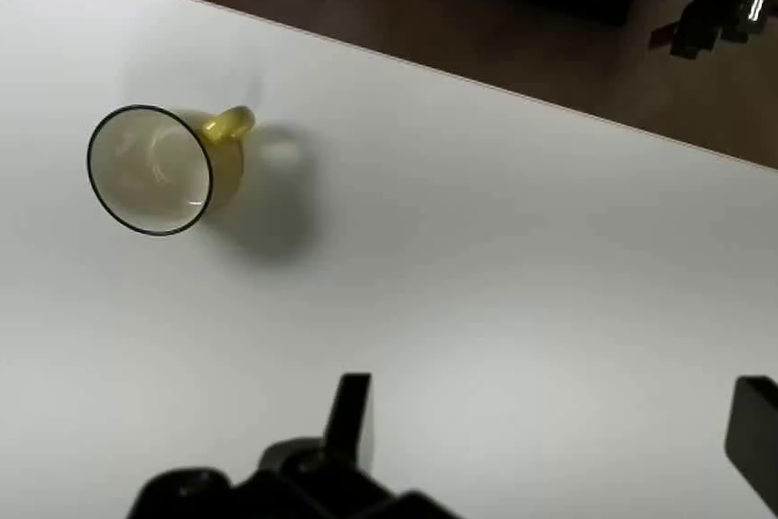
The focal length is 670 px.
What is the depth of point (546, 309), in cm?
61.4
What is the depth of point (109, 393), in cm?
67.5
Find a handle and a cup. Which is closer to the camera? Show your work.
Handle: pixel (231, 125), depth ≈ 50.8 cm
Cup: pixel (166, 157), depth ≈ 59.0 cm
Comparison: 50.8 < 59.0
Closer to the camera: handle
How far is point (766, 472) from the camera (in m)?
0.143
